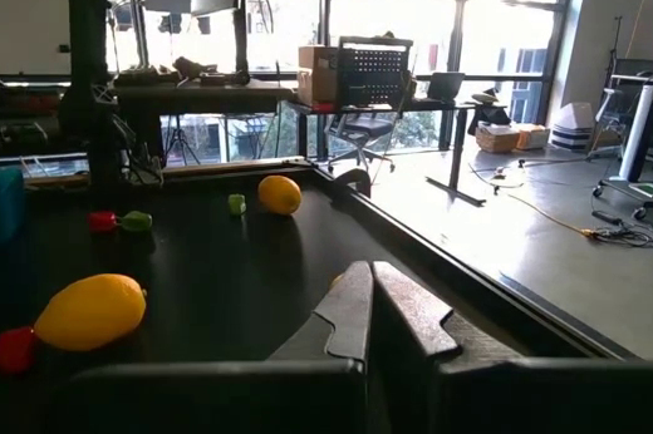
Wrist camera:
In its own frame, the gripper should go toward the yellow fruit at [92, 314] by 20.2 cm to the left and 13.1 cm down.
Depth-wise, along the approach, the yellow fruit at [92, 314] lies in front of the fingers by 17.0 cm.
